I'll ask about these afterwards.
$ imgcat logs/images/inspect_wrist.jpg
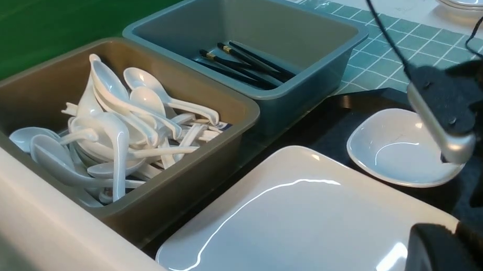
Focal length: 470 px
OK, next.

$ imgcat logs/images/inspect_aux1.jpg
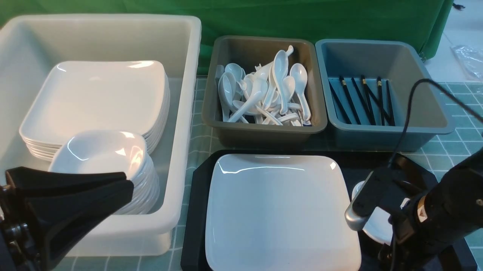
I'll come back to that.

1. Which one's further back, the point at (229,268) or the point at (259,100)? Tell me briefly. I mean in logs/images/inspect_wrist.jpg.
The point at (259,100) is farther.
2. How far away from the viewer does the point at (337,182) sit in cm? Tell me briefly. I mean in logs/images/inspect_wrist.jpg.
Around 53.5 centimeters.
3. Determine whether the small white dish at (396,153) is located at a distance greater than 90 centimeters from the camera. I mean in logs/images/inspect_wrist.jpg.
No.
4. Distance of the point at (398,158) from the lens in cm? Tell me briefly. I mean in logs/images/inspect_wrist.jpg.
55.8 centimeters.
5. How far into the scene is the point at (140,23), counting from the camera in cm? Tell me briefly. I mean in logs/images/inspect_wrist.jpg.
I'd say 71.7 centimeters.
